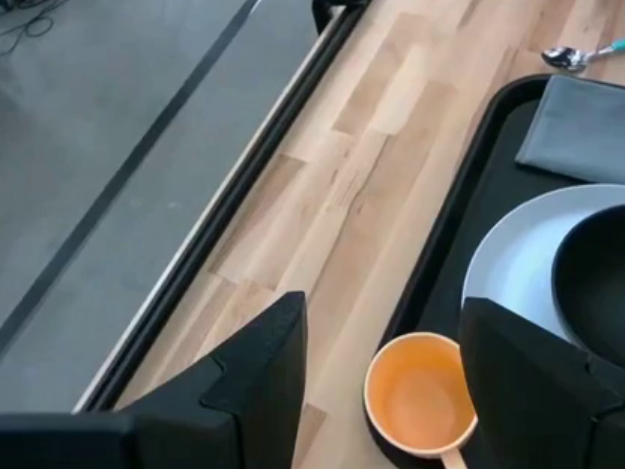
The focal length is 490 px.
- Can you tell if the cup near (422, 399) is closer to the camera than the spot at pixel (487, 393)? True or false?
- False.
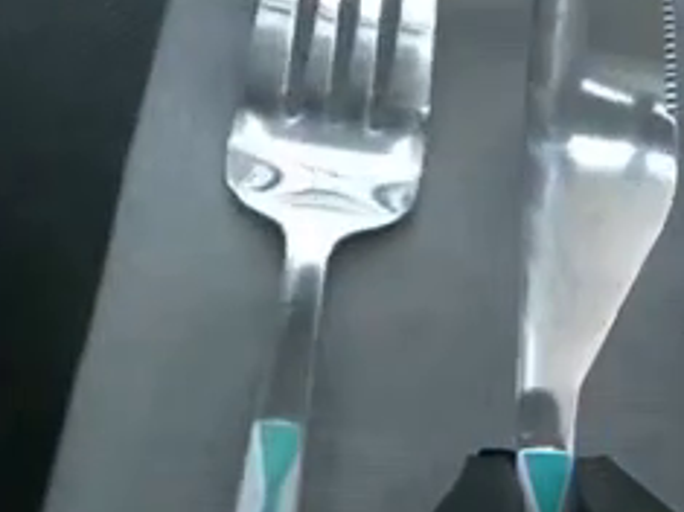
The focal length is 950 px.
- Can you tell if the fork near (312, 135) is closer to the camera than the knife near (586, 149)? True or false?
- False.
